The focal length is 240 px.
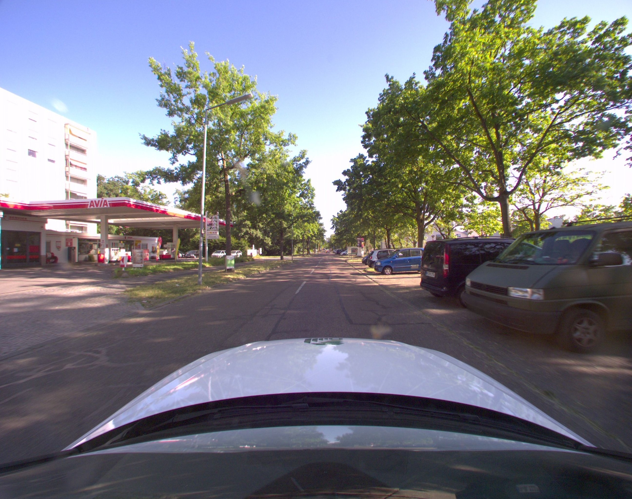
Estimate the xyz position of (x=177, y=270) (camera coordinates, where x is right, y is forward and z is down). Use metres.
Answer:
(-11.19, 18.47, 1.76)

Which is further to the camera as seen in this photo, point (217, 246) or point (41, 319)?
point (217, 246)

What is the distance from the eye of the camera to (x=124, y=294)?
922cm

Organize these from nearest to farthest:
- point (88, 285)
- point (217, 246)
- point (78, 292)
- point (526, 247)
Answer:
point (526, 247)
point (78, 292)
point (88, 285)
point (217, 246)

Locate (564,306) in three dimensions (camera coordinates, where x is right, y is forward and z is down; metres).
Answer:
(3.70, 3.58, 0.88)

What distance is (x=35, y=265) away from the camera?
69.7 ft

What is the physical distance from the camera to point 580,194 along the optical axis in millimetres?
17381

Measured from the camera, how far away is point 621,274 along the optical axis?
348cm

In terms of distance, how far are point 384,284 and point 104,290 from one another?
11924mm

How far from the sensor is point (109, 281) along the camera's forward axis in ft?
41.0

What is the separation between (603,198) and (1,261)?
44621 mm

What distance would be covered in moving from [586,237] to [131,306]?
11.4 m

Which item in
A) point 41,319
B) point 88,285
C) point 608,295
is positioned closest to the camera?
point 608,295

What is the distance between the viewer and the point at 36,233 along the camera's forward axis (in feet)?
69.7

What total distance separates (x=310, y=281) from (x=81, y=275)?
1513 cm

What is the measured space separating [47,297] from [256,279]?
815cm

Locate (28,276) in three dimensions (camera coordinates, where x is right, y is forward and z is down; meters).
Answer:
(-17.33, 14.03, 1.69)

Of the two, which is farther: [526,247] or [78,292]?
[78,292]

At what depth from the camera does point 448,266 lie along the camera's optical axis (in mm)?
6080

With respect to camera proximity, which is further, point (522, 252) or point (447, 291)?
point (447, 291)

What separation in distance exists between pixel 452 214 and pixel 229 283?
71.3 feet

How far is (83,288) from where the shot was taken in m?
10.2

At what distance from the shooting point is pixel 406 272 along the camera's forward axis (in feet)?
48.0
